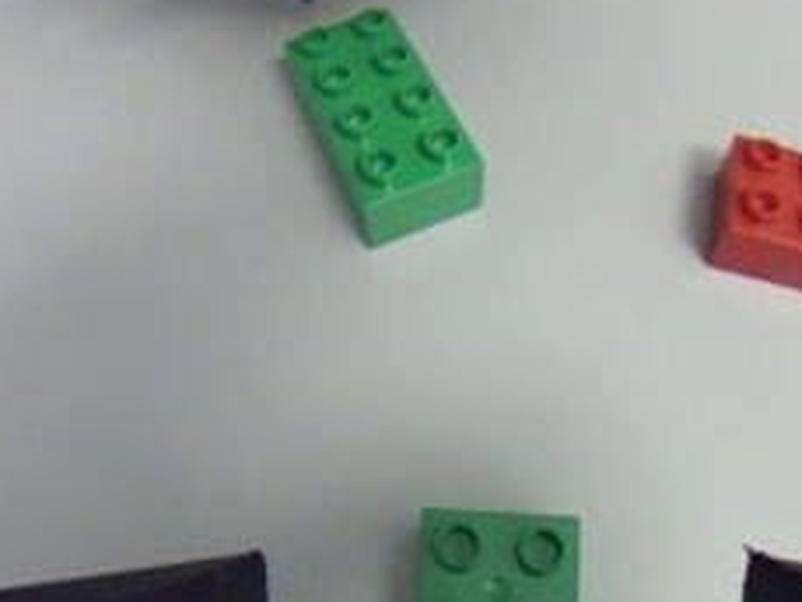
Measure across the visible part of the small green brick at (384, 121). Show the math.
Physical size ≈ 3.1 cm
Endpoints: (326, 148), (441, 96)
Size in the image = √((441 − 326)² + (148 − 96)²) = 126 px
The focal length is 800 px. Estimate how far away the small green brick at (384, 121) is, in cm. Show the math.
Depth = focal length × physical size / size in the image = 800 × 3.1 / 126 = 19.7 cm
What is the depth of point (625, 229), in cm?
20.4
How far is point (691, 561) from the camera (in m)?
0.17
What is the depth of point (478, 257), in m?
0.20
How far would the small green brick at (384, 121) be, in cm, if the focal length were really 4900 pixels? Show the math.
Depth = focal length × physical size / size in the image = 4900 × 3.1 / 126 = 120.6 cm
